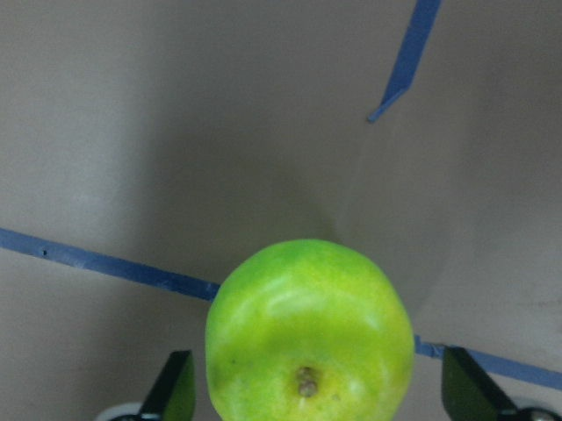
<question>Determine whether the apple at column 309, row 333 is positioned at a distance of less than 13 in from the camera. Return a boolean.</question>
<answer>true</answer>
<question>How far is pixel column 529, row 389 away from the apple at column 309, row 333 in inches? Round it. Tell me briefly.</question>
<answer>approx 6 in</answer>
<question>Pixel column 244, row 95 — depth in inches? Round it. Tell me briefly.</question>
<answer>7 in.</answer>
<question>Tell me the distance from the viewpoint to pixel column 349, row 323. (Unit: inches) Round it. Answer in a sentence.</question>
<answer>I'd say 5 in.</answer>
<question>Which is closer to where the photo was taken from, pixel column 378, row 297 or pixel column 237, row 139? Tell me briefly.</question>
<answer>Pixel column 378, row 297.</answer>
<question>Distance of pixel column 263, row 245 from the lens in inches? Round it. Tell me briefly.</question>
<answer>Looks like 8 in.</answer>
